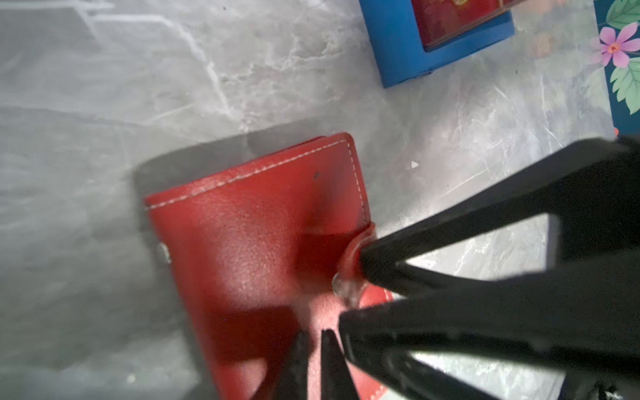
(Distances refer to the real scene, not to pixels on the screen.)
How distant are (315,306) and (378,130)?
3.37 inches

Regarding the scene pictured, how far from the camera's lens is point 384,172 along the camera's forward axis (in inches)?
5.49

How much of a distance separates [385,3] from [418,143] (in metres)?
0.069

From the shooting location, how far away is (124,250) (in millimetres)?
81

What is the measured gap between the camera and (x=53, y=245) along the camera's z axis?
0.072m

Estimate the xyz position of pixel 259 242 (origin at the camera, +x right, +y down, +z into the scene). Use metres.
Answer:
(-0.020, 0.013, 0.088)

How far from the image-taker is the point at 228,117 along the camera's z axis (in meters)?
0.098

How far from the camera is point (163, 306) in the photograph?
0.282ft

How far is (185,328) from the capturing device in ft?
0.293

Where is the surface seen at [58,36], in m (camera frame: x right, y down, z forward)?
(-0.073, -0.043, 0.073)

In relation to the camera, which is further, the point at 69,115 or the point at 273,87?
the point at 273,87

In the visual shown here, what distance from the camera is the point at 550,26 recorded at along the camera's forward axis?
27.7 cm

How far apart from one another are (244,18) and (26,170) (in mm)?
82

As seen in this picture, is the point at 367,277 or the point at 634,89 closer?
the point at 367,277

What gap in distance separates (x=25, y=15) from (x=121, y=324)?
3.30 inches

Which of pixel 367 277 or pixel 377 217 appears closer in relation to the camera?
pixel 367 277

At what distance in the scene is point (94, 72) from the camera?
7.7cm

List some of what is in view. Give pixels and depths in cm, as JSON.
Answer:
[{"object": "wallet", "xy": [262, 239], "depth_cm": 8.9}, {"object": "small blue stand", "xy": [388, 29], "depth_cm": 12.9}]
